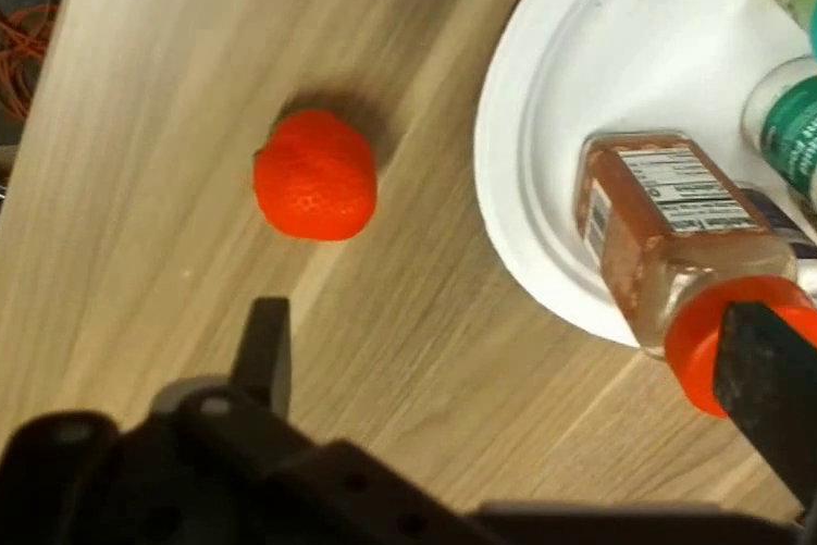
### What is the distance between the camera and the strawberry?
26.1 cm.

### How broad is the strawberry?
4.3 cm.

